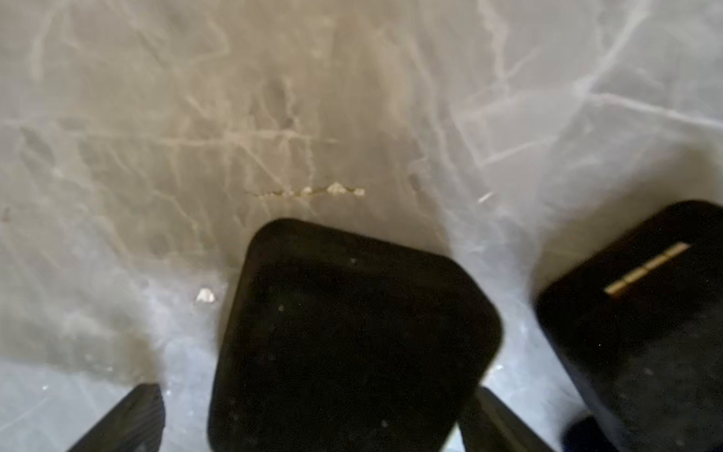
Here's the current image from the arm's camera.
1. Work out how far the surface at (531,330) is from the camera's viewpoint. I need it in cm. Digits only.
12.3
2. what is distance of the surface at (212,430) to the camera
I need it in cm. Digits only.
7.9
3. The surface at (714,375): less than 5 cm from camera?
No
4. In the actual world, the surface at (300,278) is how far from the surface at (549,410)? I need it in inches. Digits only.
4.6
